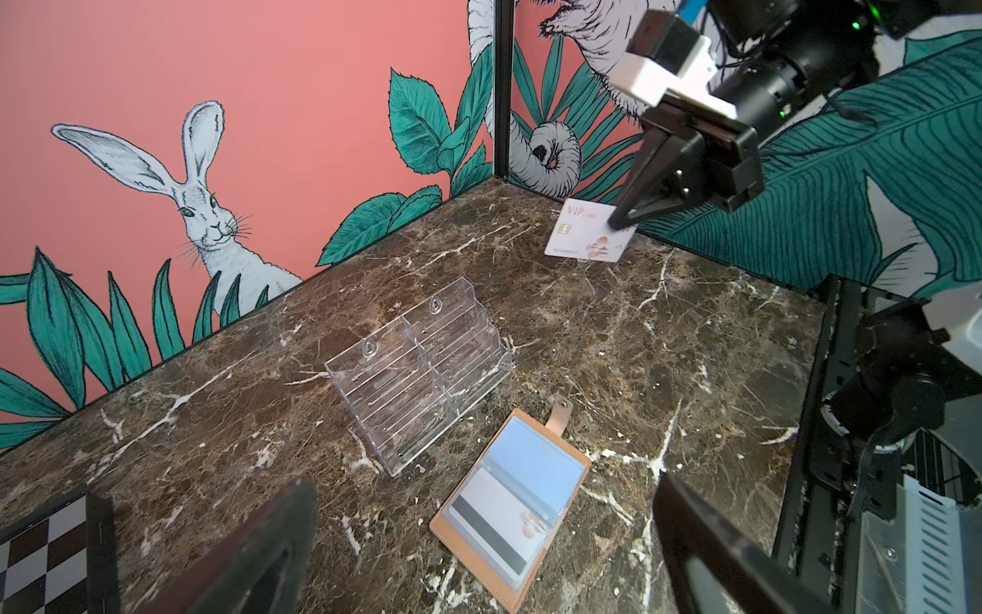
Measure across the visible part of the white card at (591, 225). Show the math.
Real span ~ 5.3 cm
Endpoints: (586, 260), (596, 202)
Span in the image = sqrt((596 - 586)**2 + (260 - 202)**2) = 59 px
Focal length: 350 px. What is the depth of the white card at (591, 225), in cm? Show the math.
Distance = focal length * real span / span in the image = 350 * 5.3 / 59 = 31.4 cm
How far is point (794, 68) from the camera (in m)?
0.253
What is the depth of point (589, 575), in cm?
32.3
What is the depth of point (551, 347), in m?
0.511
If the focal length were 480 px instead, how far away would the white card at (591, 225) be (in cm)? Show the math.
Distance = focal length * real span / span in the image = 480 * 5.3 / 59 = 43.1 cm
